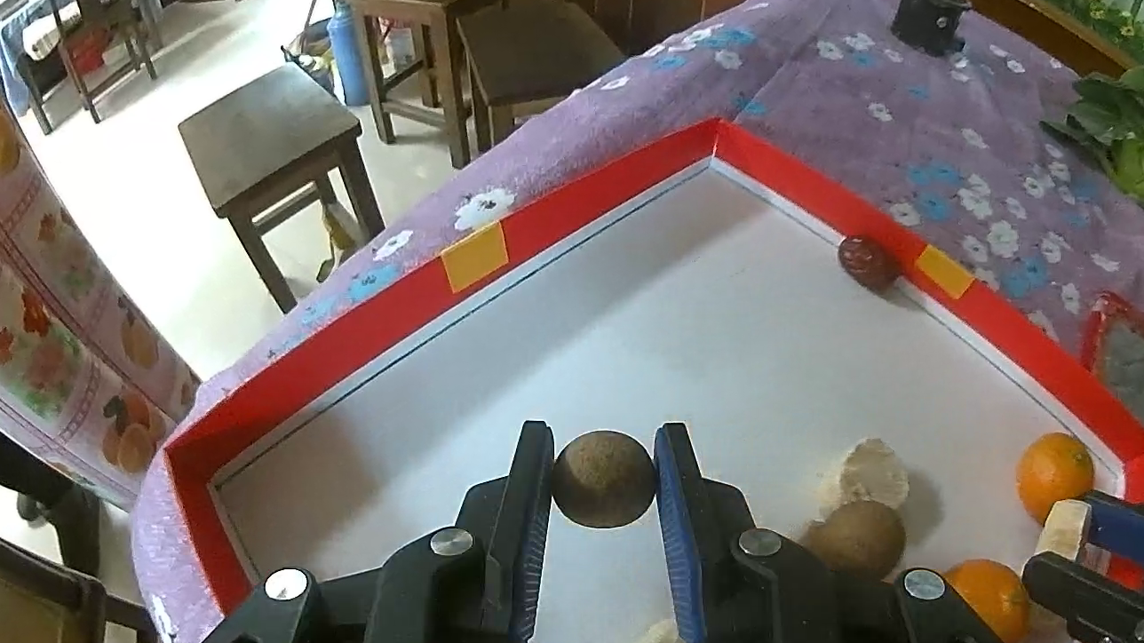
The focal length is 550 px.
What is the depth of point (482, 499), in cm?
9.4
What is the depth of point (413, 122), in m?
1.519
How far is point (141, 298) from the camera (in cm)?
108.4
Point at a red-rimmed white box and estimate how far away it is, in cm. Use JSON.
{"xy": [679, 281], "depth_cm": 20.9}
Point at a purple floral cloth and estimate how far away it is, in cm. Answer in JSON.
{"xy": [945, 146], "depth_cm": 30.1}
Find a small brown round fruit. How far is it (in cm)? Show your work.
Location: (605, 478)
Endpoints: (603, 431), (603, 527)
Span in pixels = 527 − 431 = 96 px
Actual span ≈ 2.1 cm
Depth = focal length × actual span ÷ span in pixels = 550 × 2.1 ÷ 96 = 12.0 cm
